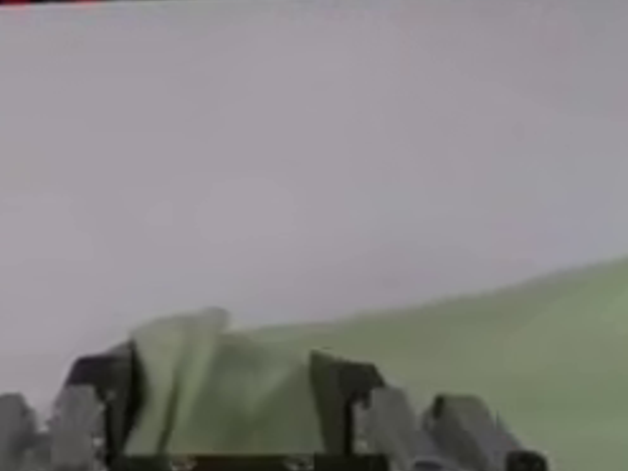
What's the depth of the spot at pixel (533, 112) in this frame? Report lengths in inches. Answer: ~15.8 inches
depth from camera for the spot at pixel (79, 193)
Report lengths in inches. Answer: ~11.5 inches
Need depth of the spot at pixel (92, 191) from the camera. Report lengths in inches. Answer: ~11.6 inches
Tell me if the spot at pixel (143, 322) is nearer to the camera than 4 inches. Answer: No
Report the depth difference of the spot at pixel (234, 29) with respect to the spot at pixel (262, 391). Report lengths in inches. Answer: ~6.4 inches
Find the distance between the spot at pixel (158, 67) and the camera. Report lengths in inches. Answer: ~14.7 inches
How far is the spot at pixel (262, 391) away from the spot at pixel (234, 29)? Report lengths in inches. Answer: ~8.8 inches
